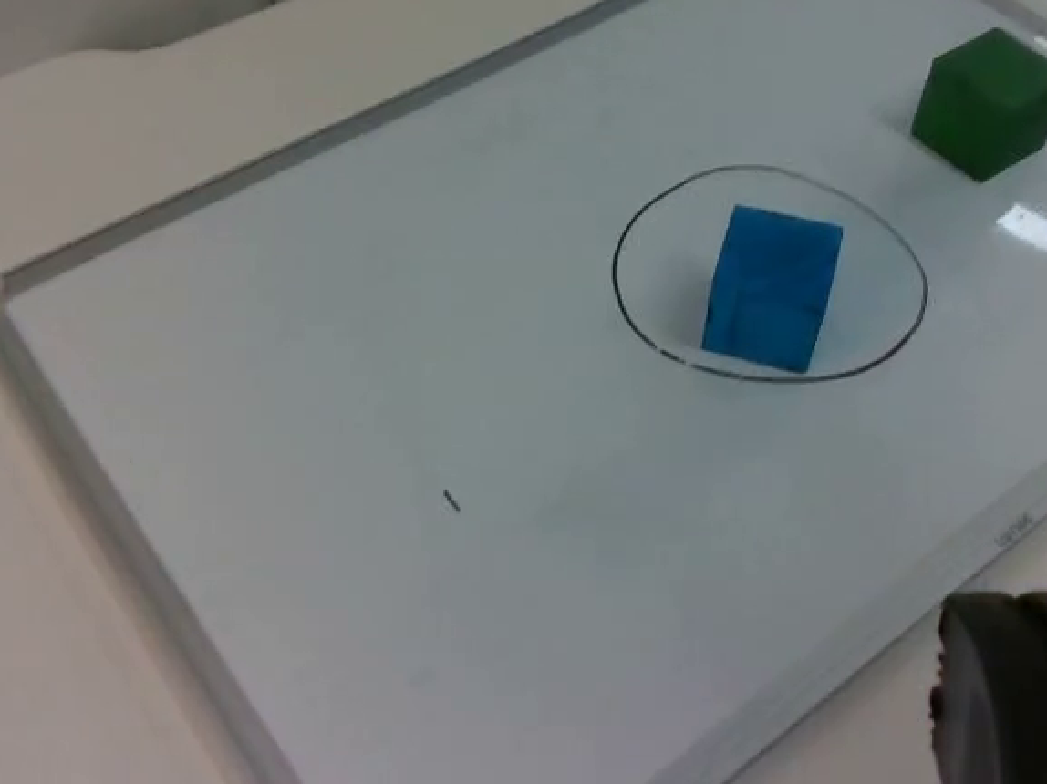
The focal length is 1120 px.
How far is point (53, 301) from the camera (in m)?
0.529
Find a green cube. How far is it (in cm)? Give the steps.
Location: (991, 103)
Edge pixels: (930, 68), (1046, 140)
Size in the image = sqrt((1046 - 930)^2 + (140 - 68)^2) = 137 px
Actual size: about 7.3 cm
Depth = focal length * actual size / size in the image = 1120 * 7.3 / 137 = 59.7 cm
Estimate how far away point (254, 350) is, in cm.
51.0
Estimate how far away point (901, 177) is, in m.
0.581
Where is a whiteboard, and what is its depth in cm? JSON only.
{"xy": [351, 383], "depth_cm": 49.8}
